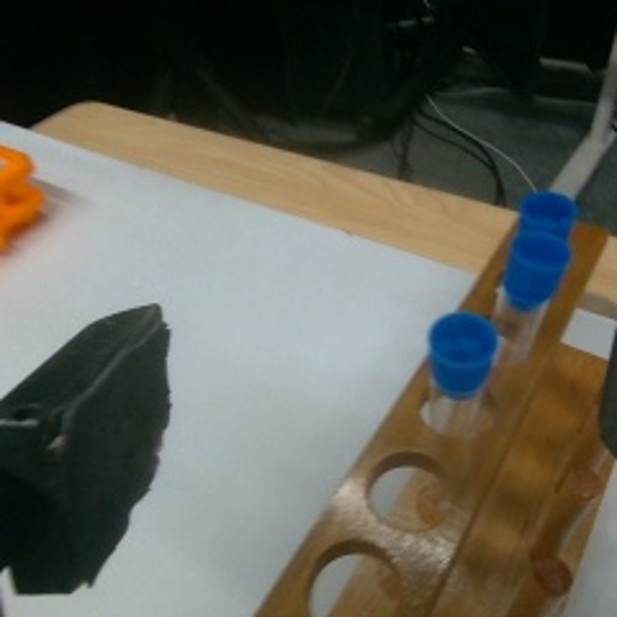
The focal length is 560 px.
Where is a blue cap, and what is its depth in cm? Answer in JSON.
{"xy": [464, 340], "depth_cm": 13.6}
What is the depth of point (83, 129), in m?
0.554
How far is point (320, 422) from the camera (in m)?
0.267
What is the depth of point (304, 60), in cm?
143.1
